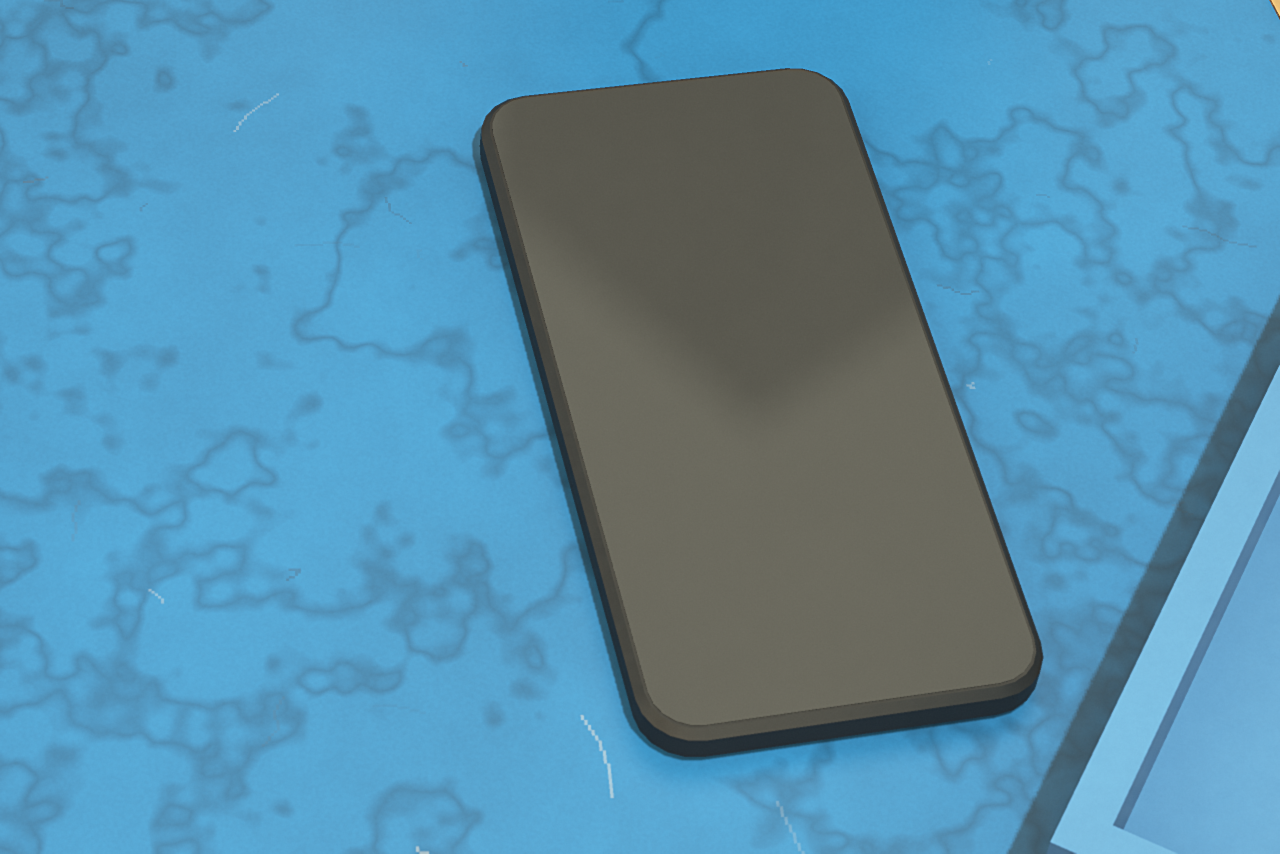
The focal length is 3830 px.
### How much distance separates the camera from the phone at x=753, y=415?
[a] 125 cm
[b] 68 cm
[b]

### What's the distance between the spot at x=363, y=417 and the phone at x=753, y=415?
[a] 30 cm
[b] 18 cm
[c] 7 cm
[d] 11 cm
[c]

### Distance of the spot at x=646, y=341 from camera < 50 cm?
[a] No
[b] Yes
[a]

### If I'm looking through this camera, how far away is the spot at x=650, y=321?
[a] 100 cm
[b] 69 cm
[b]

### What is the distance between the camera and the spot at x=1257, y=656?
[a] 67 cm
[b] 30 cm
[c] 14 cm
[d] 146 cm
[a]

### Tell me if the spot at x=363, y=417 is nearer to the camera than 100 cm.
[a] No
[b] Yes
[b]

### How much distance separates the camera from the spot at x=142, y=620?
[a] 31 cm
[b] 65 cm
[b]

### Work out how far the spot at x=465, y=850 is from the camera's viewpoint.
[a] 37 cm
[b] 63 cm
[b]

